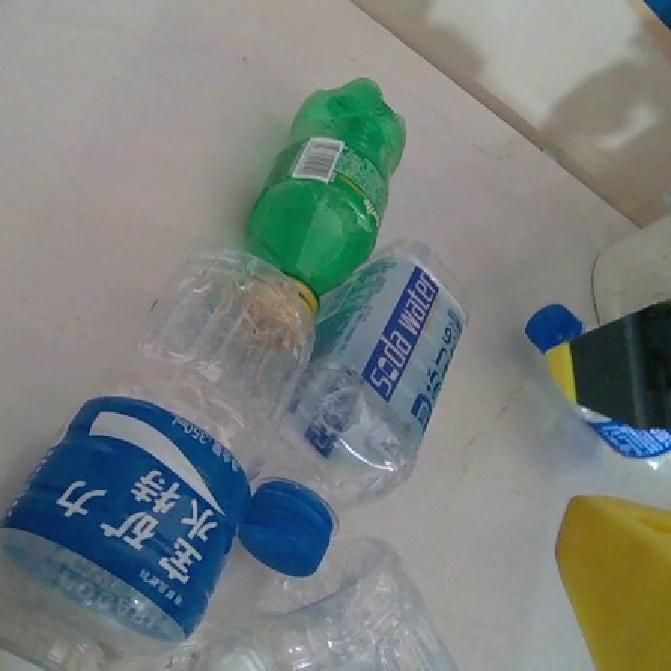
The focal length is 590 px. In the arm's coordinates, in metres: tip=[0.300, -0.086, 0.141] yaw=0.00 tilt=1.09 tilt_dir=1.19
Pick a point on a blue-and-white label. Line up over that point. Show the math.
Blue-and-white label: at (137, 491)
Spot straight below the gripper: (99, 569)
Error right in the picture ≈ 0.007 m
Error up in the picture ≈ 0.019 m
Picture right, in the arm's axes = (cos(yaw), sin(yaw)) = (cos(0.00), sin(0.00)) = (1.000, 0.000)
Picture up, in the arm's axes = (-sin(yaw), cos(yaw)) = (0.000, 1.000)
Move = error right × picture right + error up × picture up = 0.007 × (1.000, 0.000) + 0.019 × (0.000, 1.000) = (0.007, 0.019) m
Target = tip + move = (0.300, -0.086) + (0.007, 0.019) = (0.307, -0.067) m
Length of the move = √(0.007² + 0.019²) = 0.02025 m
Lined up to begin with (within 0.02 m)? 0.02025 ≥ 0.02, so no
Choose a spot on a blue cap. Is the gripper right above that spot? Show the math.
Blue cap: at (288, 524)
Spot straight below the gripper: (99, 569)
Error right in the picture ≈ 0.072 m
Error up in the picture ≈ 0.021 m
Picture right, in the arm's axes = (cos(yaw), sin(yaw)) = (cos(0.00), sin(0.00)) = (1.000, 0.000)
Picture up, in the arm's axes = (-sin(yaw), cos(yaw)) = (0.000, 1.000)
Move = error right × picture right + error up × picture up = 0.072 × (1.000, 0.000) + 0.021 × (0.000, 1.000) = (0.072, 0.021) m
Target = tip + move = (0.300, -0.086) + (0.072, 0.021) = (0.372, -0.065) m
Length of the move = √(0.072² + 0.021²) = 0.075 m
Lined up (within 0.02 m)? 0.075 ≥ 0.02, so no
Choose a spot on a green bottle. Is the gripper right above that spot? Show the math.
Green bottle: at (315, 220)
Spot straight below the gripper: (99, 569)
Error right in the picture ≈ 0.081 m
Error up in the picture ≈ 0.145 m
Picture right, in the arm's axes = (cos(yaw), sin(yaw)) = (cos(0.00), sin(0.00)) = (1.000, 0.000)
Picture up, in the arm's axes = (-sin(yaw), cos(yaw)) = (0.000, 1.000)
Move = error right × picture right + error up × picture up = 0.081 × (1.000, 0.000) + 0.145 × (0.000, 1.000) = (0.081, 0.145) m
Target = tip + move = (0.300, -0.086) + (0.081, 0.145) = (0.381, 0.059) m
Length of the move = √(0.081² + 0.145²) = 0.166 m
Lined up (within 0.02 m)? 0.166 ≥ 0.02, so no
